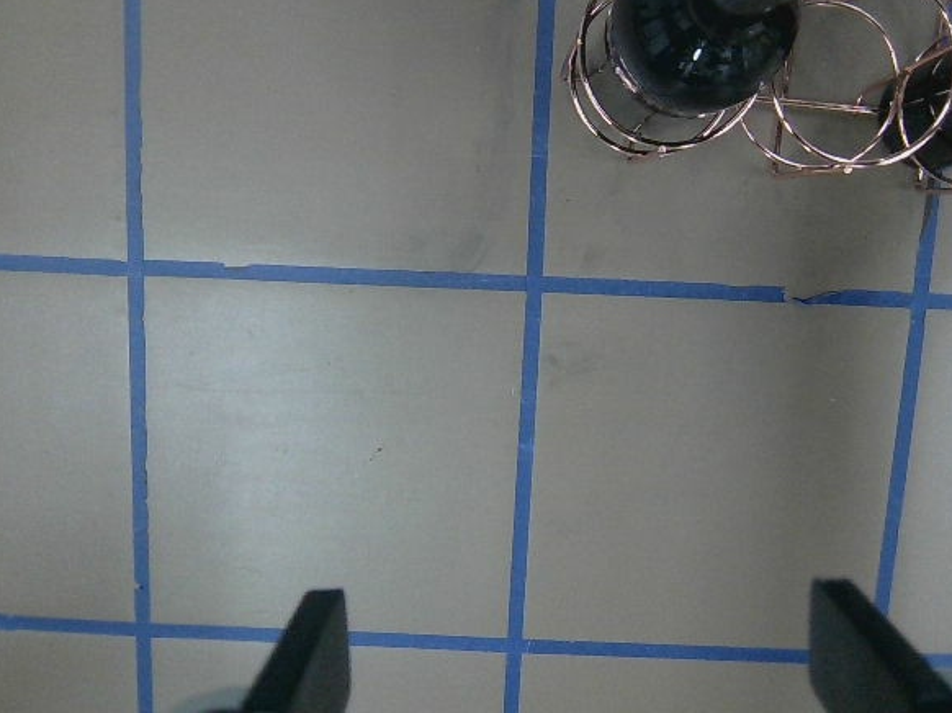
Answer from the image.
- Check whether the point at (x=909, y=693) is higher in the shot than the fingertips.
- No.
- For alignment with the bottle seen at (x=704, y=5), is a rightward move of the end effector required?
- Yes.
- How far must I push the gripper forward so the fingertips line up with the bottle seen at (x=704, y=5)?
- 11.5 cm.
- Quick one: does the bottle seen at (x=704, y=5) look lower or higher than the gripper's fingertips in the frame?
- Higher.
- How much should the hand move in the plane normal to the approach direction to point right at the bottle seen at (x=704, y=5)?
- Right by 5.2 cm and up by 15.8 cm.
